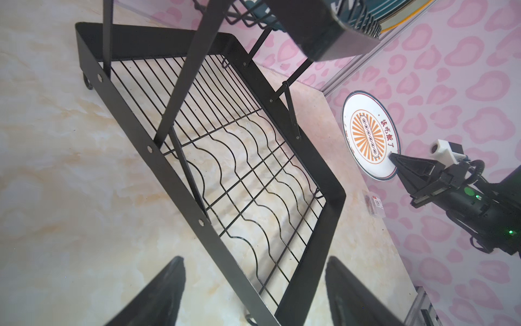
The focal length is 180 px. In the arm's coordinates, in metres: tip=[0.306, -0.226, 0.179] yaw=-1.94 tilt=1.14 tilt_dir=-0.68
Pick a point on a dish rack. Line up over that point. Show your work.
Dish rack: at (124, 113)
Where the gripper would land: (168, 282)
Offset right in the image ≈ -0.098 m
Offset up in the image ≈ 0.149 m
Image right, in the arm's axes = (cos(yaw), sin(yaw)) = (cos(-1.94), sin(-1.94)) = (-0.361, -0.933)
Image up, in the arm's axes = (-sin(yaw), cos(yaw)) = (0.933, -0.361)
Move = offset right × image right + offset up × image up = -0.098 × (-0.361, -0.933) + 0.149 × (0.933, -0.361) = (0.174, 0.038) m
Goal = tip + move = (0.306, -0.226) + (0.174, 0.038) = (0.480, -0.188) m
Length of the move = √(0.174² + 0.038²) = 0.178 m
Lined up before moving (within 0.02 m)? 0.178 ≥ 0.02, so no
